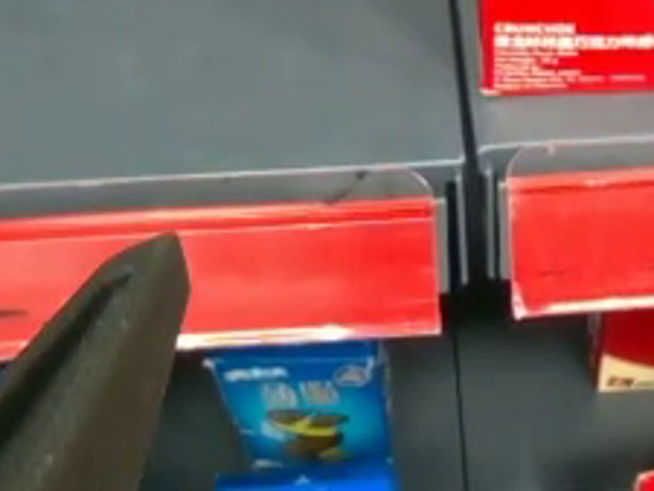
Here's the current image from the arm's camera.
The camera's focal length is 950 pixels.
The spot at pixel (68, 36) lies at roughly 309 millimeters from the camera.
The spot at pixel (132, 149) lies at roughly 273 millimeters from the camera.
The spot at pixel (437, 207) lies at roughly 251 millimeters from the camera.
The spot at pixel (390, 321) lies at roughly 262 millimeters from the camera.
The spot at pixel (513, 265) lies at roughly 252 millimeters from the camera.
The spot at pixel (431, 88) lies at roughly 273 millimeters from the camera.
